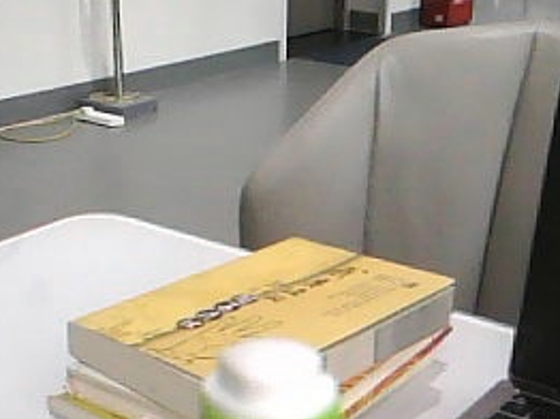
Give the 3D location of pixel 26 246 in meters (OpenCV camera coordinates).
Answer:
(-0.225, 0.033, 0.927)

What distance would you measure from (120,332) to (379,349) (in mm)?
158

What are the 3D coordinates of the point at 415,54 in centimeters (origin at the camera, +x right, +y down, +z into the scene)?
(14.1, -16.1, 110.6)

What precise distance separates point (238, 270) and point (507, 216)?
17.68 inches

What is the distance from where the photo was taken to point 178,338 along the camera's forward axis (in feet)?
2.023

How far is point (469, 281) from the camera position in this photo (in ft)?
3.636

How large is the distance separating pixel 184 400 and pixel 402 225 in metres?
0.569

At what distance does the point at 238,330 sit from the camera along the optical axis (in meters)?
0.623

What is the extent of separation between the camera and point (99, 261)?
89.9cm

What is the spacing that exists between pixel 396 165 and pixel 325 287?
0.438 meters

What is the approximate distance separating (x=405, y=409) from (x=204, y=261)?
0.936ft

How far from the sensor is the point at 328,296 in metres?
0.672

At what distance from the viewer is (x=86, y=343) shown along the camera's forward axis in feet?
2.075

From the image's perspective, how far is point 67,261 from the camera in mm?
898

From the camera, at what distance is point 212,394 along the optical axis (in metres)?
0.104

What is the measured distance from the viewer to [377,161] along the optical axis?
1.108 m

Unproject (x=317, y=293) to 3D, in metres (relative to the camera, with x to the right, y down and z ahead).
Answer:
(0.024, 0.055, 0.677)
